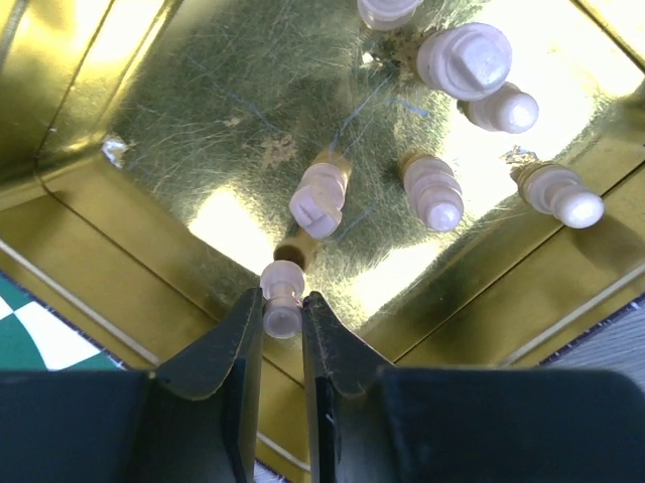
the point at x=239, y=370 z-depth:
7.8 centimetres
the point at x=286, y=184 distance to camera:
16.4 centimetres
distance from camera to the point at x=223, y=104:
15.4 centimetres
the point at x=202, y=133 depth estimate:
15.8 centimetres
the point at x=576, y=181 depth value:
14.0 centimetres
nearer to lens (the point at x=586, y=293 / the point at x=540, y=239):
the point at x=586, y=293
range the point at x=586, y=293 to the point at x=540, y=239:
3.2 centimetres
